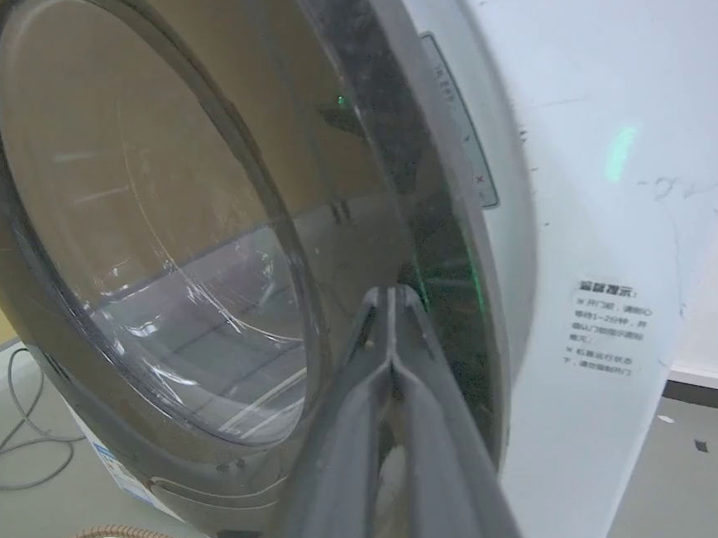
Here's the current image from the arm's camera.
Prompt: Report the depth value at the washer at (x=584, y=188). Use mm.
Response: 153

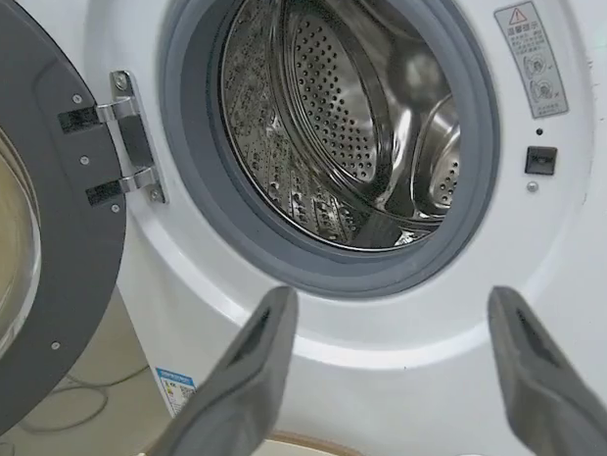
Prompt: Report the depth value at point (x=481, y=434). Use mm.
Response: 483

